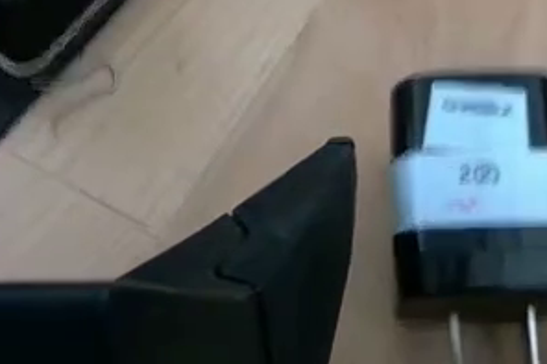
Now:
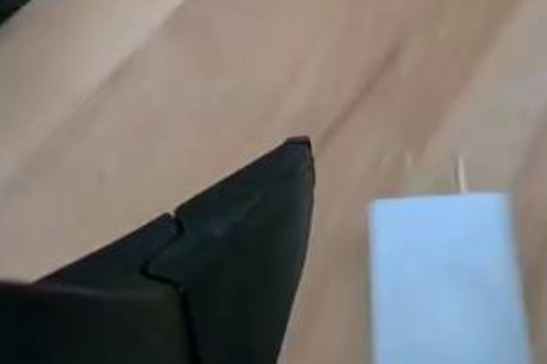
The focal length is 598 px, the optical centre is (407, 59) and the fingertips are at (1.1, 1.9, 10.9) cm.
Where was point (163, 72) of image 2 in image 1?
[359, 30]
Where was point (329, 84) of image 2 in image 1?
out of view
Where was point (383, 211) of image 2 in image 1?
out of view
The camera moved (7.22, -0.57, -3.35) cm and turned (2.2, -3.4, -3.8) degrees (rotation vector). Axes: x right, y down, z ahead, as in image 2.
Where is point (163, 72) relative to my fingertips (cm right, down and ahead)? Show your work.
In image 1: (359, 30)
Lens distortion: small
With the camera's turn undone = (359, 30) rotated by (-2.2, 3.4, 3.8) degrees = (396, 51)
Disparity in x = 396 - 163 = 233 px
Pixels from centre = 396 - 407 = -11 px
Depth = (focal length * move right - pixels from centre * move ahead) / disparity = (598 * 7.22 - (-11) * (-3.35)) / 233 = (4317.56 - 36.85) / 233 = 4280.71 / 233 = 18.4 cm
Right of the camera = (x - centre x) * depth / focal length = (163 - 407) * 18.4 / 598 = -7.5 cm
Down from the camera = (y - centre y) * depth / focal length = (72 - 59) * 18.4 / 598 = 0.4 cm
From the fingertips = (right, down, depth) - fingertips = (-7.5, 0.4, 18.4) - (1.1, 1.9, 10.9) = (-8.6, -1.5, 7.5) cm
Between the fingers? no
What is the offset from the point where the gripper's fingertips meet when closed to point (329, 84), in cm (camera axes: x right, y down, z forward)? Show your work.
In image 1: out of view, so can't triangulate
Depth: about 18.2 cm
Right of the camera = (x - centre x) * depth / focal length = (329 - 407) * 18.2 / 598 = -2.4 cm
Down from the camera = (y - centre y) * depth / focal length = (84 - 59) * 18.2 / 598 = 0.8 cm
From the fingertips = (right, down, depth) - fingertips = (-2.4, 0.8, 18.2) - (1.1, 1.9, 10.9) = (-3.5, -1.1, 7.3) cm
Between the fingers? no
